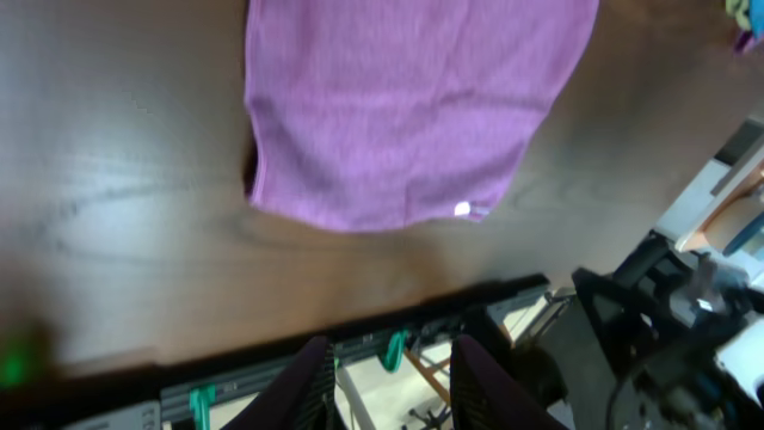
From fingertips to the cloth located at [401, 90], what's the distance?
231 millimeters.
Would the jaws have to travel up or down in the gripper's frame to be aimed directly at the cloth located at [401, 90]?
Up.
